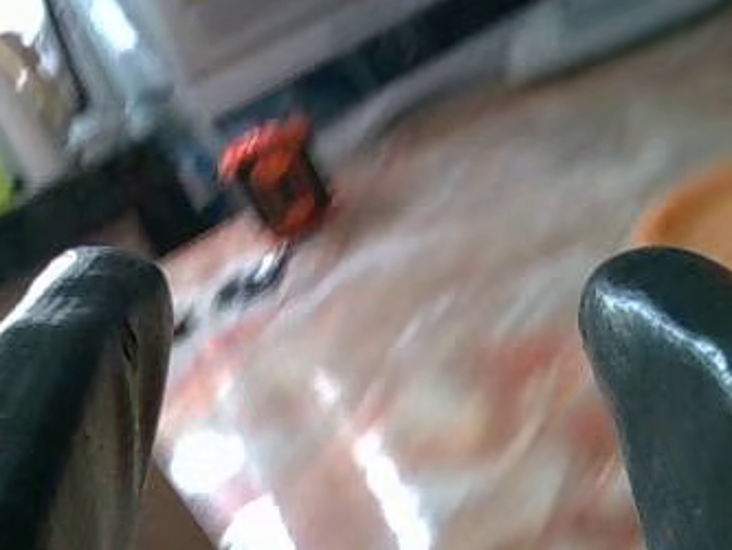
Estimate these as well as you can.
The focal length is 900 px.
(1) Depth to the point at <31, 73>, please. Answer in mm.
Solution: Approximately 1277 mm.
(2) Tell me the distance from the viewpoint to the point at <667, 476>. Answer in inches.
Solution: 3.4 in.
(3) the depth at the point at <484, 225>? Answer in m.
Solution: Roughly 0.632 m.
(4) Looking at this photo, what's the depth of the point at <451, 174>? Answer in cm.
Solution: Roughly 78.7 cm.
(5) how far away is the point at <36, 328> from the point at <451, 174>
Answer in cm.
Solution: I get 72.3 cm.
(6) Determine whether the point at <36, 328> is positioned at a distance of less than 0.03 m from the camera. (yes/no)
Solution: no
